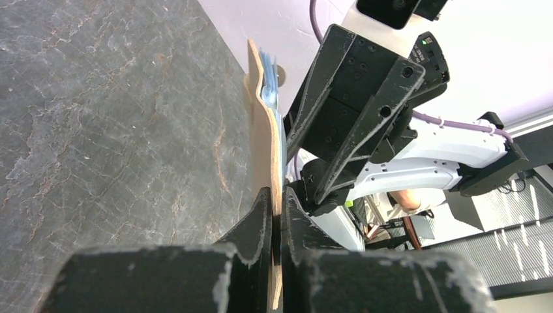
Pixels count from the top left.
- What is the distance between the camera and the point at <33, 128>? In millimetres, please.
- 231 mm.
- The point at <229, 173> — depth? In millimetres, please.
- 456 mm.
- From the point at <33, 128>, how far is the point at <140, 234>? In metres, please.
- 0.129 m.
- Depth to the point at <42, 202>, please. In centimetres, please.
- 21.7 cm.
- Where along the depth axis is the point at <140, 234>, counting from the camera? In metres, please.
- 0.280 m.
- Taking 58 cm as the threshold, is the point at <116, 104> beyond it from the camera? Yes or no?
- No.
